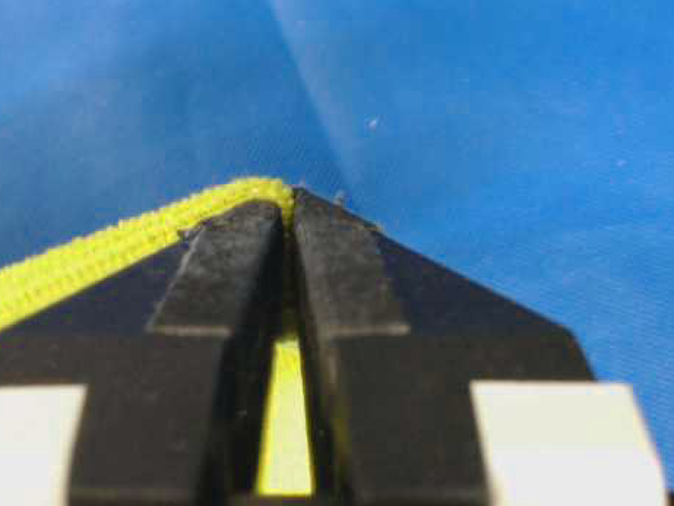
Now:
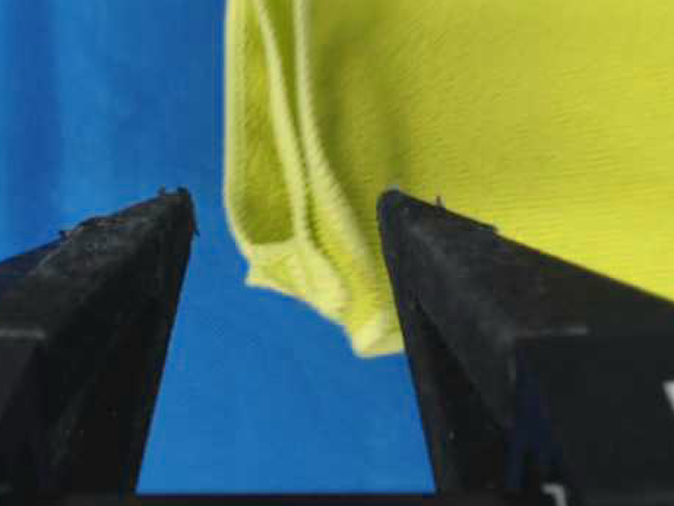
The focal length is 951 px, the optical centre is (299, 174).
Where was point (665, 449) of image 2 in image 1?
on the gripper
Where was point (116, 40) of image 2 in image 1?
out of view
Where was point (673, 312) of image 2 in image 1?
on the gripper
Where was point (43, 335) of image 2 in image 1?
on the gripper
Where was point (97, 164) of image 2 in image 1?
out of view
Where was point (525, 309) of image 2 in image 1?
on the gripper
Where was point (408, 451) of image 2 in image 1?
out of view
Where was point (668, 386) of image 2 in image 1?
on the gripper
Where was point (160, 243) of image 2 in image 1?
on the gripper
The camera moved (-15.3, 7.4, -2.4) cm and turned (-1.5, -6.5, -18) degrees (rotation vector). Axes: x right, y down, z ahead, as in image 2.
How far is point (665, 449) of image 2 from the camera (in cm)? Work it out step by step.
In image 1: it moves with the camera, so can't triangulate
Estimated depth ≈ 7.7 cm
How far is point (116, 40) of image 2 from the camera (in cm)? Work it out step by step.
In image 1: out of view, so can't triangulate
Estimated depth ≈ 28.6 cm
